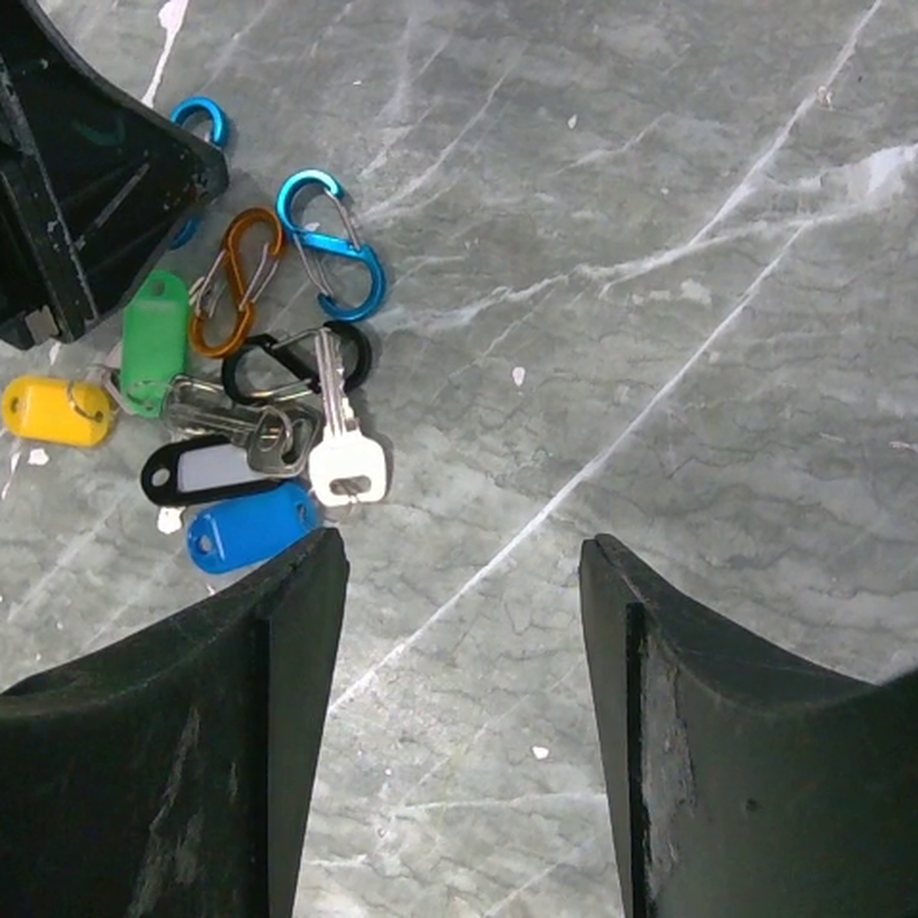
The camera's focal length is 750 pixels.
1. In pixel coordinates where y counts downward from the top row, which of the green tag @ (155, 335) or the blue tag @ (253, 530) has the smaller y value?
The green tag
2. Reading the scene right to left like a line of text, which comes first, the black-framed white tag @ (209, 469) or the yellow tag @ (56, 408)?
The black-framed white tag
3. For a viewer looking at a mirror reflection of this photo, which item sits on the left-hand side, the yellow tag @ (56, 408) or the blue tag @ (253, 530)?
The blue tag
